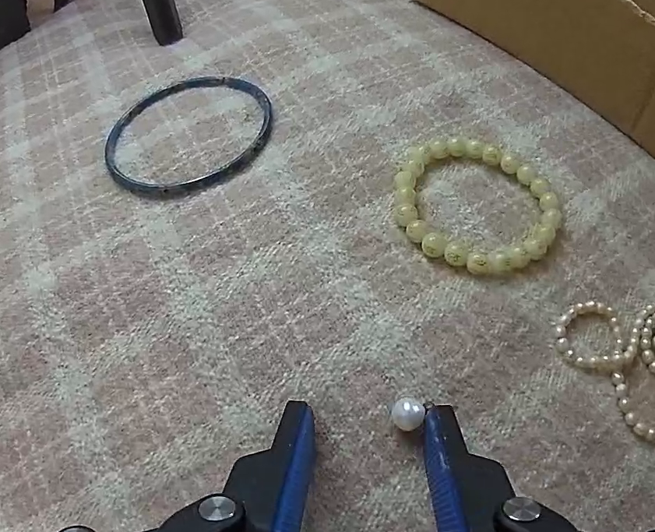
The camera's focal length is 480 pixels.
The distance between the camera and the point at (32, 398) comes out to 5.0 in.
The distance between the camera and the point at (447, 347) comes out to 5.3 in.
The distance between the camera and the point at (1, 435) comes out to 4.7 in.
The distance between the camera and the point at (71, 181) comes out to 6.8 in.
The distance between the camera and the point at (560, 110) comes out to 7.5 in.
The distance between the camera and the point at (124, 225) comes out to 6.3 in.
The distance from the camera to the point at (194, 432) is 4.8 in.
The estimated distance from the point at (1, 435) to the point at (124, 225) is 3.3 in.
